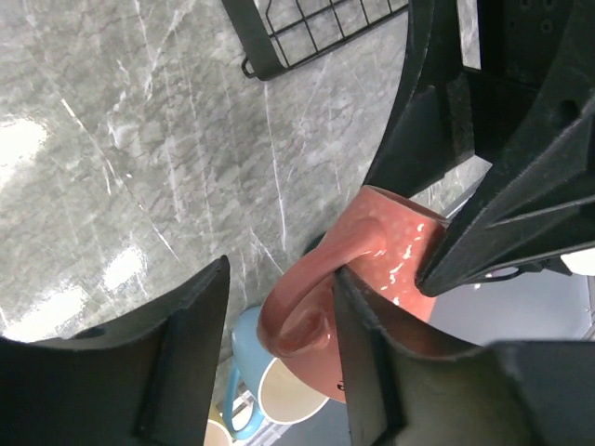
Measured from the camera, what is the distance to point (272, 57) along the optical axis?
0.931 ft

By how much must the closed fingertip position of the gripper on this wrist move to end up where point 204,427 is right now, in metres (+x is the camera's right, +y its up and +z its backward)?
(-0.022, -0.044, 0.040)

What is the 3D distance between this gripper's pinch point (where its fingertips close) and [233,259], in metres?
0.236

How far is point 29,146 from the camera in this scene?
0.909 ft

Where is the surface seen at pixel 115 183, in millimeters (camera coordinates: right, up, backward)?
(-155, 36, -311)

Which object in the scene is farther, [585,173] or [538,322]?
[538,322]

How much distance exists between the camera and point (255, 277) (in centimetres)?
39.4

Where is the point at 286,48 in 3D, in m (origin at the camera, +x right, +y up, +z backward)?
(-0.009, 0.177, -0.362)

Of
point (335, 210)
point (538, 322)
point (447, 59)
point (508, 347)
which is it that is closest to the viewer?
point (508, 347)

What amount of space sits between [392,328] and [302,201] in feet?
1.066

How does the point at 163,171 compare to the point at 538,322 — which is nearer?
the point at 163,171

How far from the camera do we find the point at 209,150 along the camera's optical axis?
1.129ft

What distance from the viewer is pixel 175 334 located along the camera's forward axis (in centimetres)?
8.2

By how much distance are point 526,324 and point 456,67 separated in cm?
69.2

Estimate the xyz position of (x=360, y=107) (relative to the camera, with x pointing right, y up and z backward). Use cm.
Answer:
(7.4, 13.6, -41.8)

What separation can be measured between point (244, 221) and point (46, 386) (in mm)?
332

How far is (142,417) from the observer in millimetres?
68

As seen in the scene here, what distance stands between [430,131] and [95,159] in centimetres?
26.3

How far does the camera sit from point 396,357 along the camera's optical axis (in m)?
0.060

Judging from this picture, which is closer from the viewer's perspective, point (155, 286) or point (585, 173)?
point (585, 173)

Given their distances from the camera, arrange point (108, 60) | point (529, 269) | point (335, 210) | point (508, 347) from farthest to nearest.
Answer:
1. point (529, 269)
2. point (335, 210)
3. point (108, 60)
4. point (508, 347)

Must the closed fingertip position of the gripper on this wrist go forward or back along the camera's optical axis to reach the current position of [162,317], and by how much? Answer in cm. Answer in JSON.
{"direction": "back", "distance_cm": 6.3}

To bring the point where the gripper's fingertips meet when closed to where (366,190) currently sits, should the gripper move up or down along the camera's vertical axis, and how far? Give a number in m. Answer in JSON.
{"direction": "up", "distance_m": 0.033}

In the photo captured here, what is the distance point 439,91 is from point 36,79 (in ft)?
0.939

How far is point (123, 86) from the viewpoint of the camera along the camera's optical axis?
300 mm

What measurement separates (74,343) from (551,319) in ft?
2.957

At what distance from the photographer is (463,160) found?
0.201 meters
